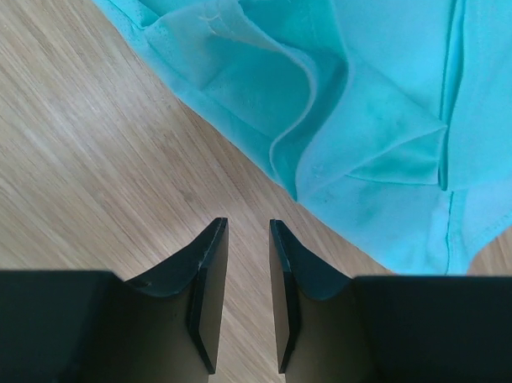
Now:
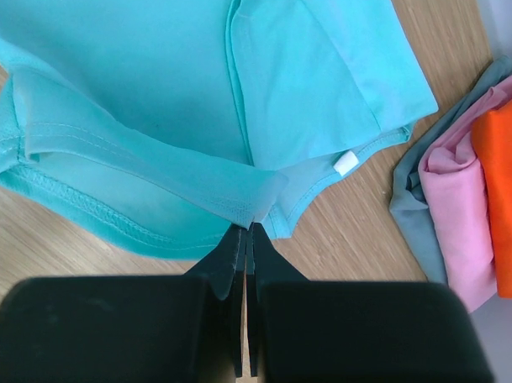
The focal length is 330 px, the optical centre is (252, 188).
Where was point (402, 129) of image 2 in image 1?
out of view
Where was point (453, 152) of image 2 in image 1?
out of view
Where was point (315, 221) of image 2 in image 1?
[488, 255]
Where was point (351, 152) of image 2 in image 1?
out of view
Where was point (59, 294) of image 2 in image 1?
on the gripper
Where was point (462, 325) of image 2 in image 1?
on the gripper
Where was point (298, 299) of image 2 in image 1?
on the gripper
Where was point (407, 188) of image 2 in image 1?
out of view
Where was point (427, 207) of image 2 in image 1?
out of view
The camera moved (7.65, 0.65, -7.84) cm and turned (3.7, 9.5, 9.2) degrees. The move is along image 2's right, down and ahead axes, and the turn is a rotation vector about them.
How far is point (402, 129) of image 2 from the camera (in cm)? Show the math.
Same point in image 1: out of view, so can't triangulate
Estimated depth ≈ 34.6 cm
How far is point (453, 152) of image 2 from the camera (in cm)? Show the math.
Same point in image 1: out of view, so can't triangulate
Estimated depth ≈ 33.9 cm
